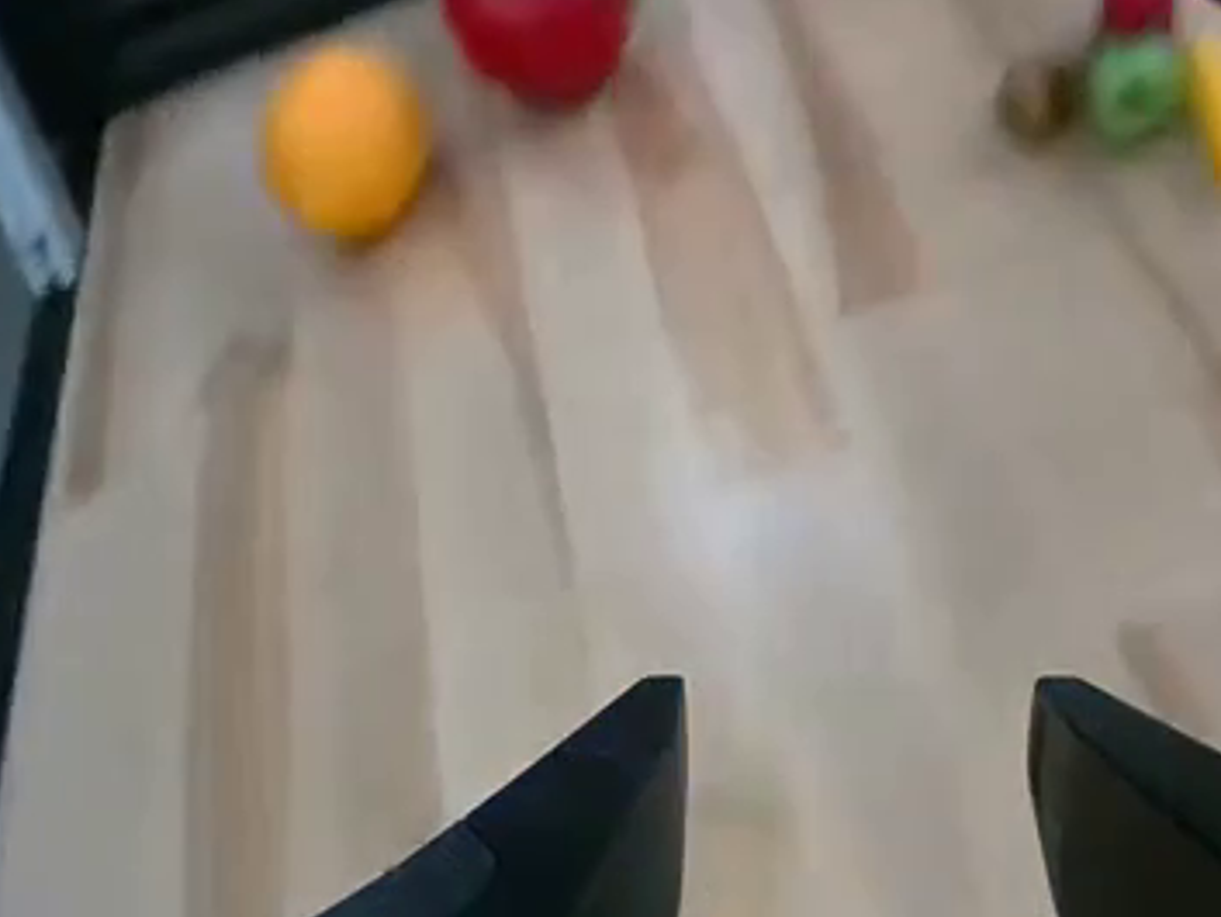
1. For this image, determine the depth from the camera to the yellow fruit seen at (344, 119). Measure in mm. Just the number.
393
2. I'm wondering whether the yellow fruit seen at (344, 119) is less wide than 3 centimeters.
no
